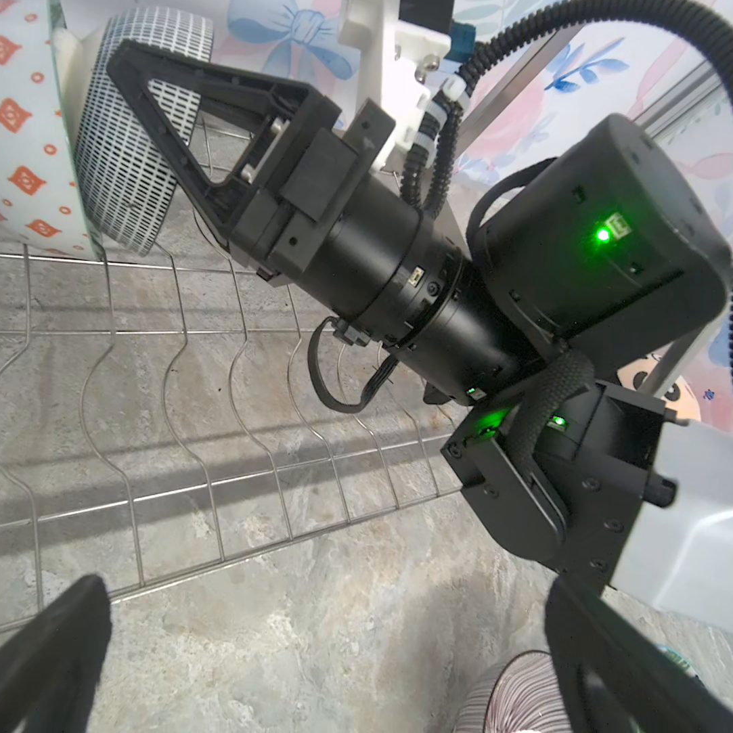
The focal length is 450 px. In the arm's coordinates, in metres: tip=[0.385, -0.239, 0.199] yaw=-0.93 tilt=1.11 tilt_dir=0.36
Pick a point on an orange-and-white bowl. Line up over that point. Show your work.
Orange-and-white bowl: at (3, 124)
Where the gripper would land: (148, 631)
Offset right in the picture ≈ -0.108 m
Offset up in the picture ≈ 0.153 m
Picture right, in the arm's axes = (cos(yaw), sin(yaw)) = (cos(-0.93), sin(-0.93)) = (0.598, -0.802)
Picture up, in the arm's axes = (-sin(yaw), cos(yaw)) = (0.802, 0.598)
Move = offset right × picture right + offset up × picture up = -0.108 × (0.598, -0.802) + 0.153 × (0.802, 0.598) = (0.058, 0.178) m
Goal = tip + move = (0.385, -0.239) + (0.058, 0.178) = (0.443, -0.061) m
Distance to move = √(0.058² + 0.178²) = 0.187 m
Lined up before the move (within 0.02 m)? 0.187 ≥ 0.02, so no
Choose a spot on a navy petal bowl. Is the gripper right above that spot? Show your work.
Navy petal bowl: at (128, 153)
Where the gripper would land: (148, 631)
Offset right in the picture ≈ -0.065 m
Offset up in the picture ≈ 0.166 m
Picture right, in the arm's axes = (cos(yaw), sin(yaw)) = (cos(-0.93), sin(-0.93)) = (0.598, -0.802)
Picture up, in the arm's axes = (-sin(yaw), cos(yaw)) = (0.802, 0.598)
Move = offset right × picture right + offset up × picture up = -0.065 × (0.598, -0.802) + 0.166 × (0.802, 0.598) = (0.094, 0.151) m
Goal = tip + move = (0.385, -0.239) + (0.094, 0.151) = (0.479, -0.088) m
Distance to move = √(0.094² + 0.151²) = 0.178 m
Lined up (within 0.02 m)? 0.178 ≥ 0.02, so no
